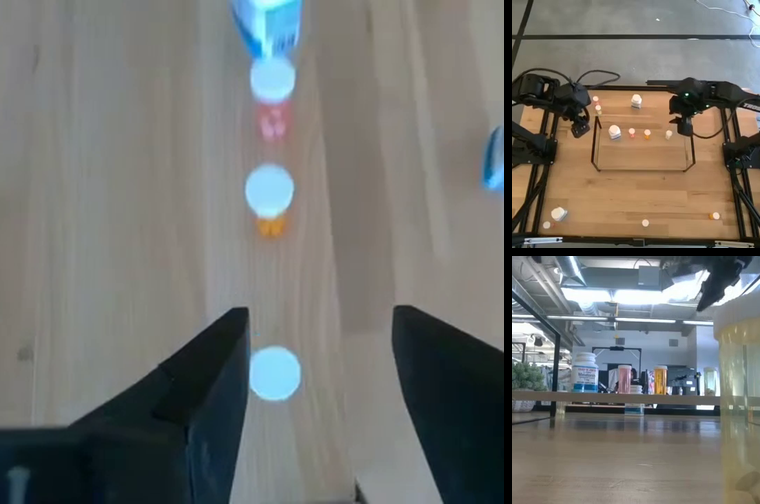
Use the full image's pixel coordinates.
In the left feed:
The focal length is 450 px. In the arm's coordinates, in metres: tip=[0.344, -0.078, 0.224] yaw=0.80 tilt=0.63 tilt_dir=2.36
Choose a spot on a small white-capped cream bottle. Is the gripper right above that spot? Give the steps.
Small white-capped cream bottle: pixel (275, 371)
Spot straight below the gripper: (298, 353)
Error right in the image ≈ -0.011 m
Error up in the image ≈ -0.010 m
Image right, in the arm's axes = (cos(yaw), sin(yaw)) = (cos(0.80), sin(0.80)) = (0.697, 0.717)
Image up, in the arm's axes = (-sin(yaw), cos(yaw)) = (-0.717, 0.697)
Move = error right × image right + error up × image up = -0.011 × (0.697, 0.717) + (-0.010) × (-0.717, 0.697) = (0.000, -0.015) m
Target = tip + move = (0.344, -0.078) + (0.000, -0.015) = (0.344, -0.093) m
Length of the move = √(0.000² + (-0.015)²) = 0.015 m
Lined up (within 0.02 m)? 0.015 < 0.02, so yes
